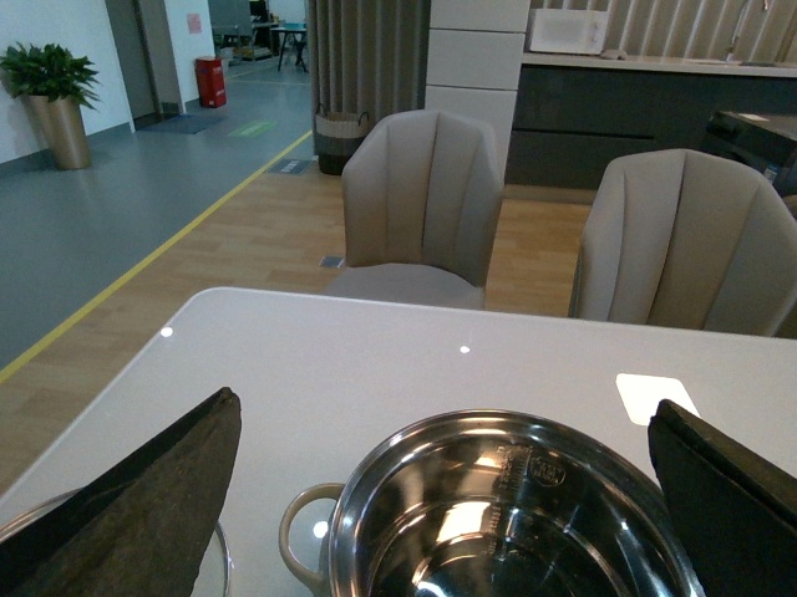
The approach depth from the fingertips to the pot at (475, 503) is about 197 mm.
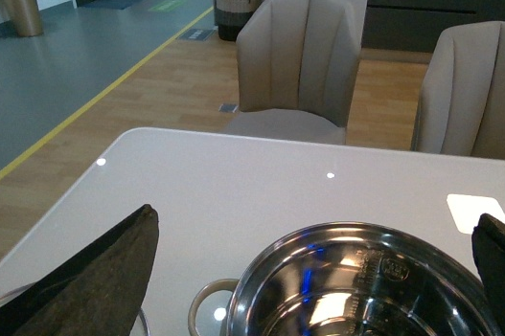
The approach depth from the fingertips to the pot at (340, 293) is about 196 mm.
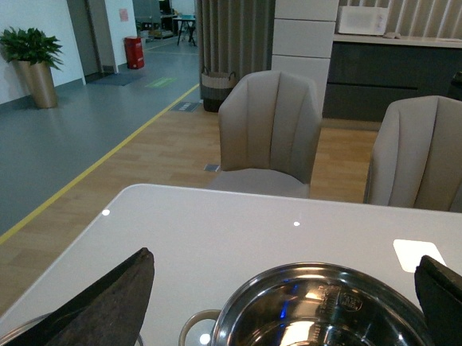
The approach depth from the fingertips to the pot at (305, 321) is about 196 mm.
